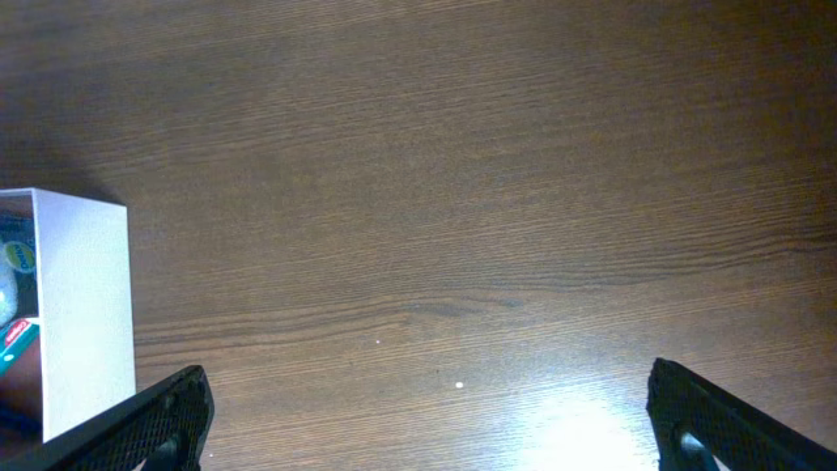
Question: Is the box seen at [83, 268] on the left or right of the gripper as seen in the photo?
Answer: Left, that's it.

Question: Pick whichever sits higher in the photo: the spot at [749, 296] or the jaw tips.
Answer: The spot at [749, 296] is higher in the photo.

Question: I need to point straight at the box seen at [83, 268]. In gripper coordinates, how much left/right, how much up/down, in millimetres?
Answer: It's 246 mm to the left and 81 mm down in the gripper's frame.

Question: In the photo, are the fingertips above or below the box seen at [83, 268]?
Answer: In the photo, the fingertips are below the box seen at [83, 268].

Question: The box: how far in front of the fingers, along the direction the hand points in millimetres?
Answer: About 198 mm, forward only.

